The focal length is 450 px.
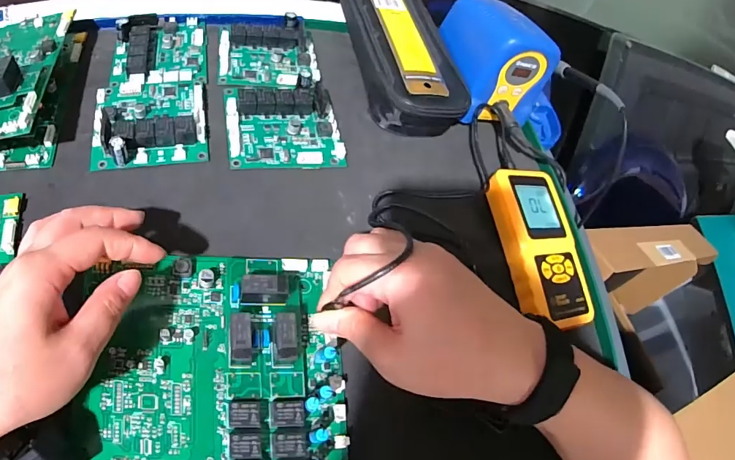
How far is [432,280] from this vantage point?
22.0 cm

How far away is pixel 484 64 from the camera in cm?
39.4

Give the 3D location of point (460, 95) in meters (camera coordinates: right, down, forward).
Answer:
(0.089, -0.123, 0.398)

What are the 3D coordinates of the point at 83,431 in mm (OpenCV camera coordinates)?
(-162, 119, 204)

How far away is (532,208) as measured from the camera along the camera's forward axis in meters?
0.375

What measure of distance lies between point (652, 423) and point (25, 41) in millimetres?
585

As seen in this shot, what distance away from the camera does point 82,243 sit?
0.607 ft

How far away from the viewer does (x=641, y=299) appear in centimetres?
102.9

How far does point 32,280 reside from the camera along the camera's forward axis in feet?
0.520

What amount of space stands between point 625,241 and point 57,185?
65.1 centimetres

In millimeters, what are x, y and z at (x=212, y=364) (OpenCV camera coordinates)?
(-95, 84, 258)

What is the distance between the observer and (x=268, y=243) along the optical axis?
12.23 inches

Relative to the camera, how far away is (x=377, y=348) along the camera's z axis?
0.236 metres

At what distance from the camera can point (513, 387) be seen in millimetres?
215
